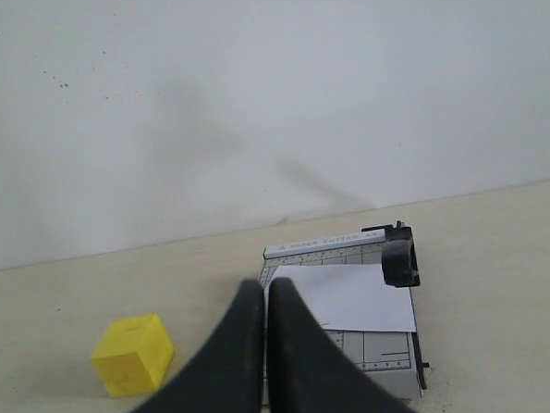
I need the actual distance from the cube located at (x=132, y=356) to point (x=275, y=322), not the on-screen one. A rough figure will do.
45 centimeters
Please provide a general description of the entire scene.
A yellow cube and a grey paper cutter with a white sheet lying on it rest on a light beige surface. A plain pale wall stands behind them, and the dark fingers of a gripper extend into view from the bottom edge.
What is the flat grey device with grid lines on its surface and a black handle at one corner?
A paper cutter
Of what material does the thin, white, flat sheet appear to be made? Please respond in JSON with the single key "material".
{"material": "paper"}
What's the depth to point (x=43, y=408)? A rough figure will do.
56 centimeters
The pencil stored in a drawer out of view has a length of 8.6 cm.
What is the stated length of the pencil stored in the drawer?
The stated length of the pencil is 8.6 cm.
